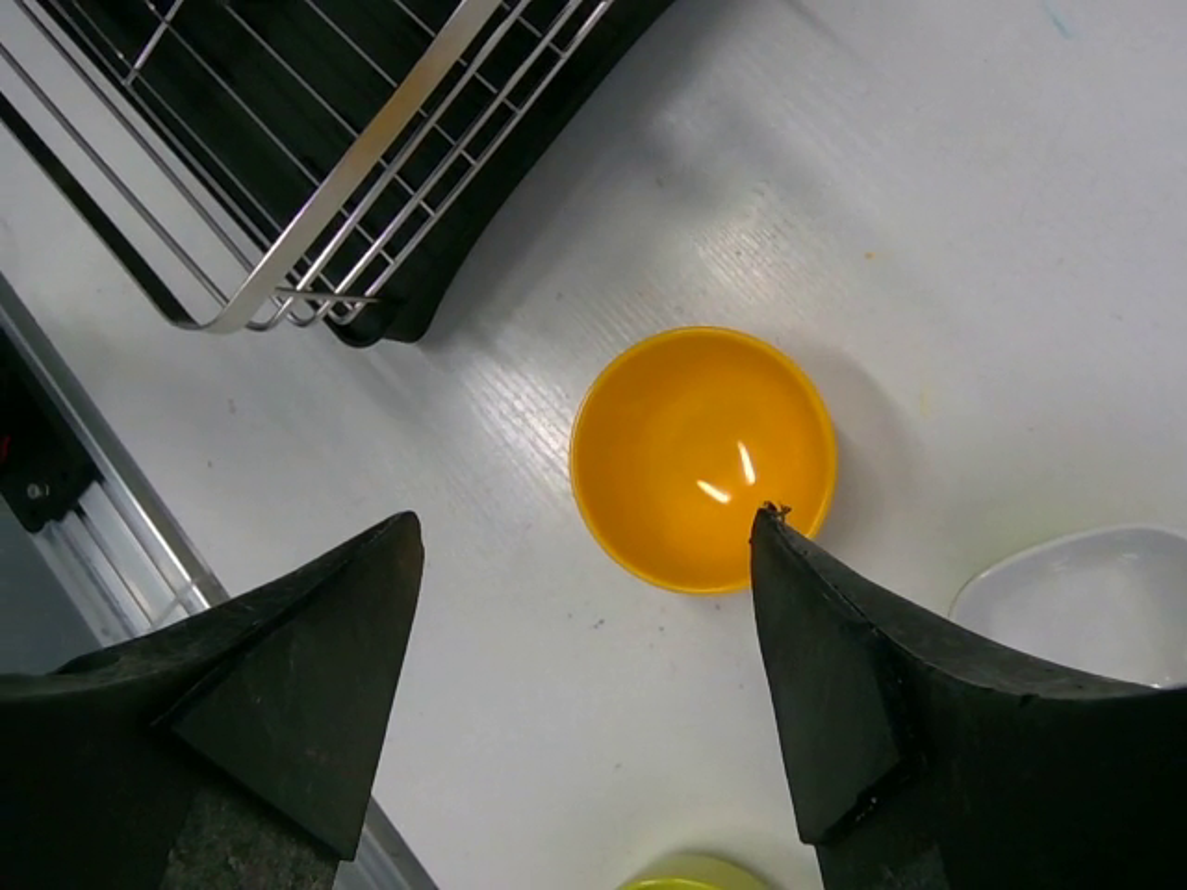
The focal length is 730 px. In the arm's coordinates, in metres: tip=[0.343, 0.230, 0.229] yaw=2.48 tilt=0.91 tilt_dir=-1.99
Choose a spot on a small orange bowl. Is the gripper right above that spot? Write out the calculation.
Small orange bowl: pixel (701, 457)
Going straight down, the gripper lands at: (730, 480)
Offset right in the image ≈ -0.013 m
Offset up in the image ≈ 0.010 m
Image right, in the arm's axes = (cos(yaw), sin(yaw)) = (cos(2.48), sin(2.48)) = (-0.789, 0.614)
Image up, in the arm's axes = (-sin(yaw), cos(yaw)) = (-0.614, -0.789)
Move = offset right * image right + offset up * image up = -0.013 * (-0.789, 0.614) + 0.010 * (-0.614, -0.789) = (0.004, -0.016) m
Target = tip + move = (0.343, 0.230) + (0.004, -0.016) = (0.347, 0.214) m
Distance to move = sqrt(0.004^2 + (-0.016)^2) = 0.016 m
Lined up (within 0.02 m)? 0.016 < 0.02, so yes
